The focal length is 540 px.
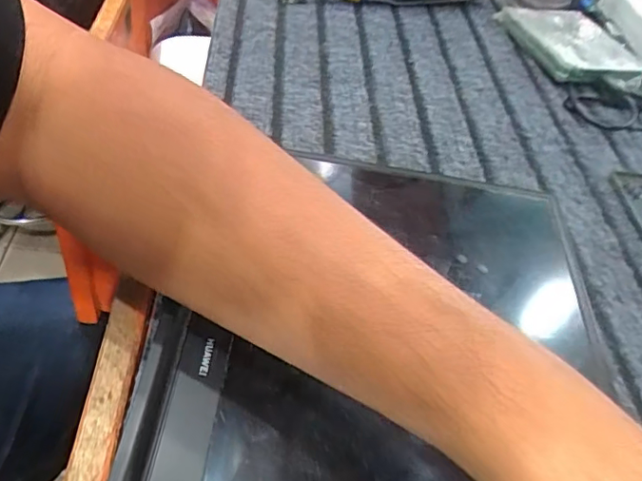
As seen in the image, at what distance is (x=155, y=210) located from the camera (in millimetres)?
192

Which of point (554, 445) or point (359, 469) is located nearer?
point (554, 445)

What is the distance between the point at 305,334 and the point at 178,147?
0.079 meters

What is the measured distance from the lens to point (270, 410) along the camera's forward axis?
0.747 feet

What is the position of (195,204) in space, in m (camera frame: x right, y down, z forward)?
(-0.044, -0.012, 0.186)

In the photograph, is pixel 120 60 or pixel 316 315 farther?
pixel 120 60

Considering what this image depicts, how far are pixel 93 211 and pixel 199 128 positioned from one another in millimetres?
55

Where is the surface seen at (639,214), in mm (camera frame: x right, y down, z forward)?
(198, -15, 378)

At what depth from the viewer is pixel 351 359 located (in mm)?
176

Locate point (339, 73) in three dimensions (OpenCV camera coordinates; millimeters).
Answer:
(11, -130, 441)

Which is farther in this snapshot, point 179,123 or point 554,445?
point 179,123

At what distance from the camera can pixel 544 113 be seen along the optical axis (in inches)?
17.80

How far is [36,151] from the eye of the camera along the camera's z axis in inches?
7.83

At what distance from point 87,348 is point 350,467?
0.332 m

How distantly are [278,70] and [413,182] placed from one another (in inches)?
5.91

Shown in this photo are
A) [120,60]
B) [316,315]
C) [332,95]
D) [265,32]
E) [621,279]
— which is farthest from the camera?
[265,32]

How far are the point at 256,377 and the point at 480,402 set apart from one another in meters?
0.109

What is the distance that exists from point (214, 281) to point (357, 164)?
0.190m

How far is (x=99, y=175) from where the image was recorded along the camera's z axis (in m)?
0.195

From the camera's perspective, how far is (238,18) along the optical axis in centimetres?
47.2

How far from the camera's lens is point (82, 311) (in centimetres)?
46.5

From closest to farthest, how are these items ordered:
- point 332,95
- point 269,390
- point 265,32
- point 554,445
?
point 554,445 < point 269,390 < point 332,95 < point 265,32

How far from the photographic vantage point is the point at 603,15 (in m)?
0.570
